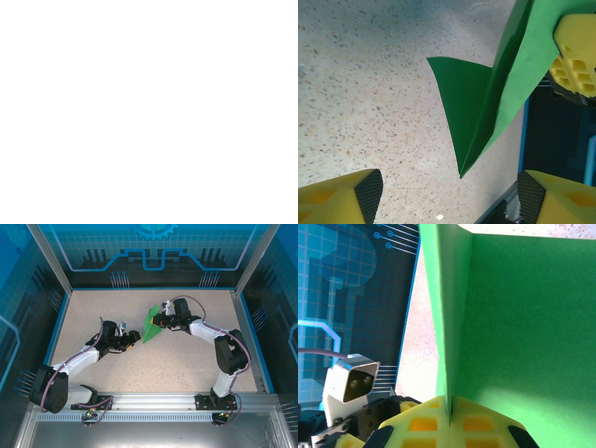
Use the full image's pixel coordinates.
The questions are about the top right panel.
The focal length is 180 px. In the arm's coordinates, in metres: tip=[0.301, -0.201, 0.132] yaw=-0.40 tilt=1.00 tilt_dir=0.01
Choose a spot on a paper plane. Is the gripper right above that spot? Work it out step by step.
Paper plane: at (484, 108)
Going straight down, the gripper lands at: (340, 139)
Error right in the picture ≈ 0.037 m
Error up in the picture ≈ 0.034 m
Picture right, in the arm's axes = (cos(yaw), sin(yaw)) = (cos(-0.40), sin(-0.40)) = (0.921, -0.389)
Picture up, in the arm's axes = (-sin(yaw), cos(yaw)) = (0.389, 0.921)
Move = error right × picture right + error up × picture up = 0.037 × (0.921, -0.389) + 0.034 × (0.389, 0.921) = (0.047, 0.017) m
Target = tip + move = (0.301, -0.201) + (0.047, 0.017) = (0.348, -0.184) m
Distance to move = √(0.047² + 0.017²) = 0.050 m
Lined up (within 0.02 m)? 0.050 ≥ 0.02, so no
